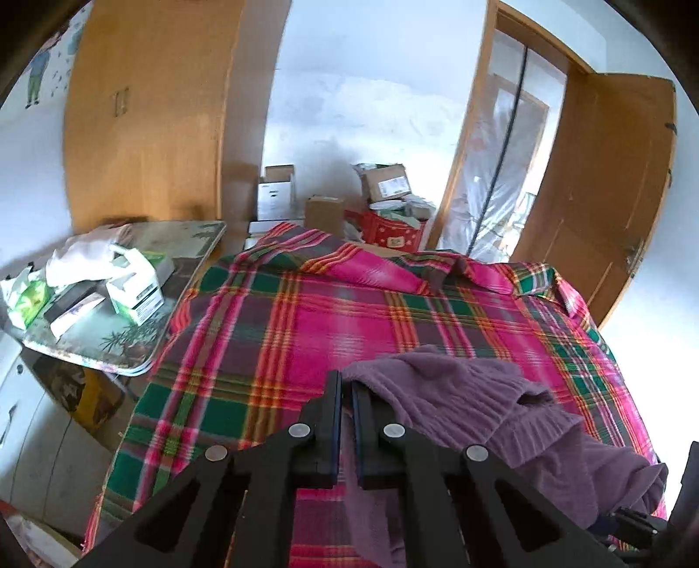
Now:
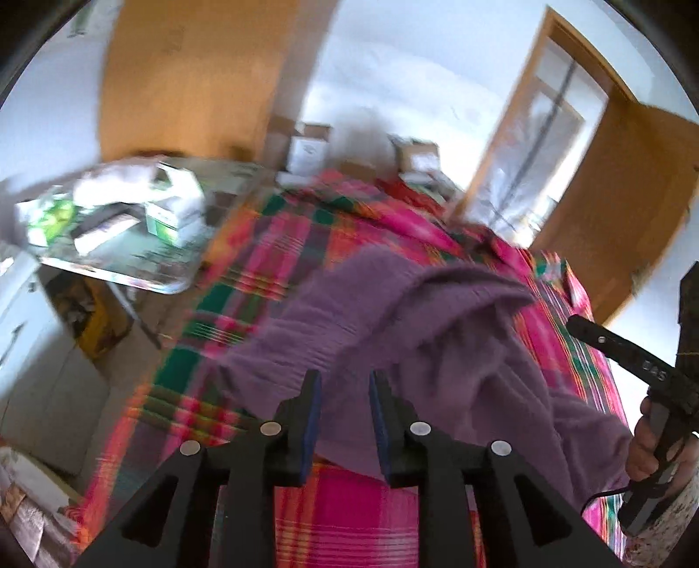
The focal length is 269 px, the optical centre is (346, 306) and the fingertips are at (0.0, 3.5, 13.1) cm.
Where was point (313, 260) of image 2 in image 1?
[246, 343]
